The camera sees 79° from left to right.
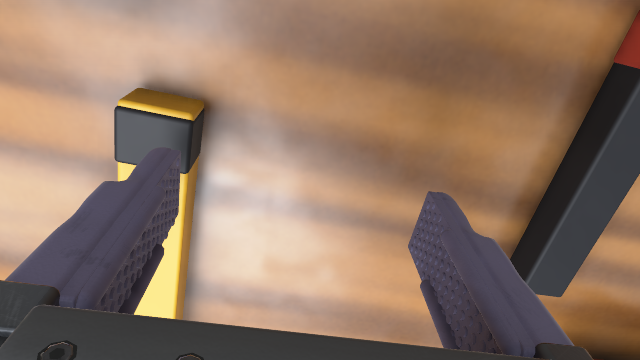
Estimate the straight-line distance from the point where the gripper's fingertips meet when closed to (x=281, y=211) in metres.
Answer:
0.054

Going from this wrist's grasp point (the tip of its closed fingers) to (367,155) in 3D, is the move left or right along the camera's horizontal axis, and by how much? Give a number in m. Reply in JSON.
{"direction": "right", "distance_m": 0.030}

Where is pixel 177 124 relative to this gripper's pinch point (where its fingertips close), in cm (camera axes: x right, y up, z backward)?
(-5.1, 3.1, -0.3)

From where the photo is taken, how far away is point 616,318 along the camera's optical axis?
25.4 centimetres

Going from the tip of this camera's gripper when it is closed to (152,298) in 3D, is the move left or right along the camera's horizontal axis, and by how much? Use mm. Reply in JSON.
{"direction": "left", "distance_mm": 80}

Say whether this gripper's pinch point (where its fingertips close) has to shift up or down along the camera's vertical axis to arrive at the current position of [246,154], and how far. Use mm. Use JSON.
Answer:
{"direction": "up", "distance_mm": 21}

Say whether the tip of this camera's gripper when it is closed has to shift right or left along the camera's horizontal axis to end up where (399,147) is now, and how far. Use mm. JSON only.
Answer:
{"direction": "right", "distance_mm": 46}

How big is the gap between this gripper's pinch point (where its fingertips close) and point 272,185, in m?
0.048

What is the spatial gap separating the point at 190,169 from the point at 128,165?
0.083 ft

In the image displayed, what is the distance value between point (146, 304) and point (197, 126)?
102mm

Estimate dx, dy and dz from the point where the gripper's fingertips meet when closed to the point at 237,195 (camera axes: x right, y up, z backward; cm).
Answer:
(-3.6, 0.1, -4.6)

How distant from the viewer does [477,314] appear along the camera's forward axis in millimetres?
106

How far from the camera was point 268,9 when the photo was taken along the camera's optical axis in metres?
0.160

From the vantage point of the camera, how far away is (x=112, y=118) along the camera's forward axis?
0.178 metres

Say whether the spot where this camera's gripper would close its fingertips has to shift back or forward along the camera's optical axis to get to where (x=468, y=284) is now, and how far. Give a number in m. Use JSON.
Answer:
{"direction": "back", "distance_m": 0.045}

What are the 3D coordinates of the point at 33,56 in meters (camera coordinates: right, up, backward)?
(-0.122, 0.053, -0.164)

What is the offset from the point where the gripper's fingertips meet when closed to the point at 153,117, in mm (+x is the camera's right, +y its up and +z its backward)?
(-60, 34, -1)

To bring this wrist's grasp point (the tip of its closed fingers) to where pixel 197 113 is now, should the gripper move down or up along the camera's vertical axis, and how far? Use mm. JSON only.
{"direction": "up", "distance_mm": 37}

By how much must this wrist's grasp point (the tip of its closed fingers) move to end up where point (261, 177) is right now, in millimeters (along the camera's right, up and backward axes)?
(-23, 10, -42)

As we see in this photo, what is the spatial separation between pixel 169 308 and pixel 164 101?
0.110 meters
